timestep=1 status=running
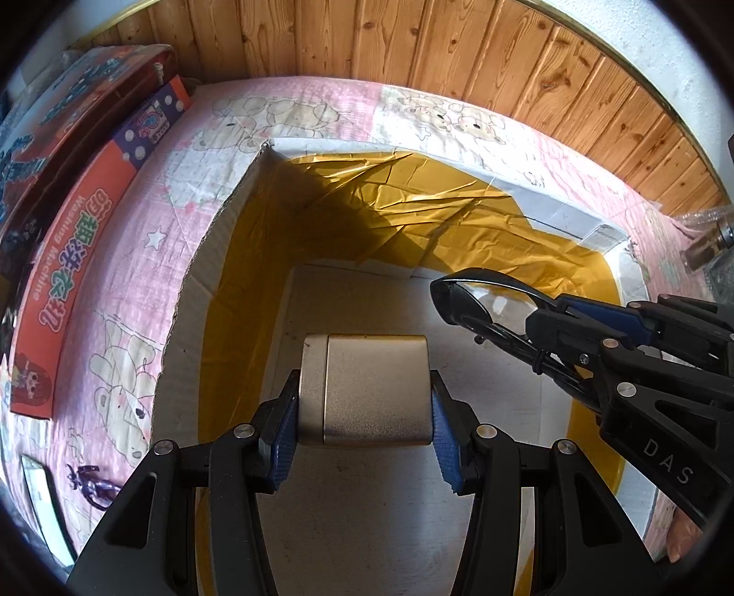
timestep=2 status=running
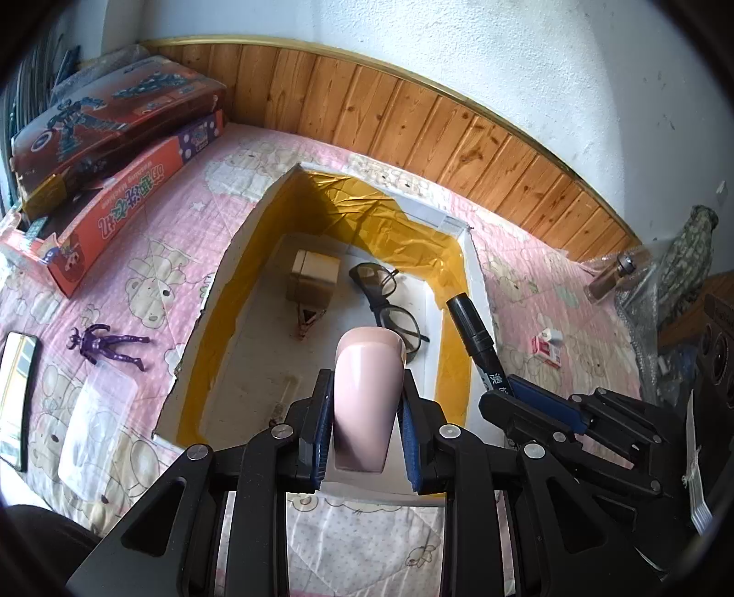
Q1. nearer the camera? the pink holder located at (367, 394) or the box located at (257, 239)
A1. It looks like the pink holder is nearer.

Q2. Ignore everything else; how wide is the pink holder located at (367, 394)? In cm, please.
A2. Around 2.2 centimetres across.

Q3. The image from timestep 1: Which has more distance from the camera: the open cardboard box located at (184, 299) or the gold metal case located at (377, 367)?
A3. The gold metal case lies farther out.

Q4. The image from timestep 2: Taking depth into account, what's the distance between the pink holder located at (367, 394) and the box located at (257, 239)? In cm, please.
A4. Roughly 21.9 centimetres.

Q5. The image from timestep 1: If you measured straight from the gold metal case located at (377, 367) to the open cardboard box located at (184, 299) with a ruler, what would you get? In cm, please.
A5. Roughly 7.4 centimetres.

